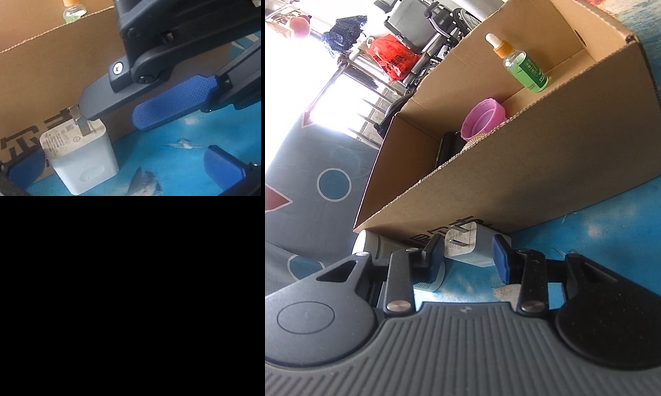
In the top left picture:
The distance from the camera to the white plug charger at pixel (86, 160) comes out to 167 millimetres.
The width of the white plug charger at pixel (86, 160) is 44 millimetres.
